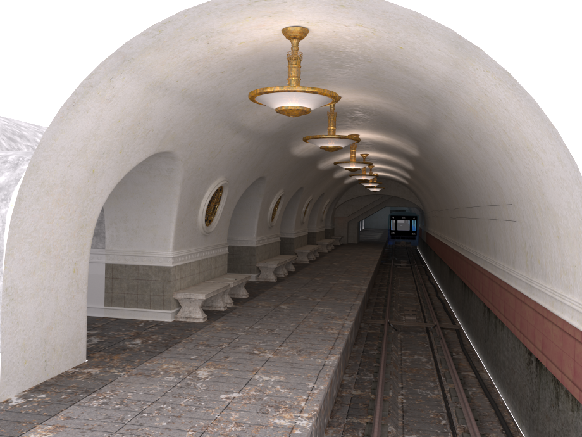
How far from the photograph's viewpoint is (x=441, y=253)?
21639 mm

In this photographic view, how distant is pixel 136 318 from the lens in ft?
32.8

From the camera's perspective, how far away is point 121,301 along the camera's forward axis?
1006 centimetres

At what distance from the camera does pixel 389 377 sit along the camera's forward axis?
1034 cm

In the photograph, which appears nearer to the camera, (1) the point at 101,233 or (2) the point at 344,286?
(1) the point at 101,233

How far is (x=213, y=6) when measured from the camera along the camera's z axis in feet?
17.4

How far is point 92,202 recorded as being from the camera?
6.99 m

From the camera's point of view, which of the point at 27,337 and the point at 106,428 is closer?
the point at 106,428

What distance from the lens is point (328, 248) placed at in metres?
28.8

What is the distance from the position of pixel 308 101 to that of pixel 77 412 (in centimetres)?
391

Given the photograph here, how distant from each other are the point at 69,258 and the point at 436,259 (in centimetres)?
2151

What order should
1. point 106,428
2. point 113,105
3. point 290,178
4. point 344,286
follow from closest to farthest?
point 106,428 → point 113,105 → point 344,286 → point 290,178

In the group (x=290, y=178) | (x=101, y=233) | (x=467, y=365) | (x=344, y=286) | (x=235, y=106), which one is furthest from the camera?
(x=290, y=178)

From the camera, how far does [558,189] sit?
5352mm

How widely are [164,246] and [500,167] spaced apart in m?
5.68

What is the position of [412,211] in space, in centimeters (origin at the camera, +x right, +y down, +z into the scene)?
(1218, -73, 5645)

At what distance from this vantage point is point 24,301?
5.97 metres

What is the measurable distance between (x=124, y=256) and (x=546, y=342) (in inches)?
273

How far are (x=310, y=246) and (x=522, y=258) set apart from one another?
54.5ft

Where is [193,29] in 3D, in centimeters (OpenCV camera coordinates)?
(-99, -192, 569)

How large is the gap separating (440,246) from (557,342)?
54.4 feet

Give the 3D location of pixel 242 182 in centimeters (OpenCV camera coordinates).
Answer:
(-111, -83, 1282)

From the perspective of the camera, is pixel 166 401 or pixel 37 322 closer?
pixel 166 401
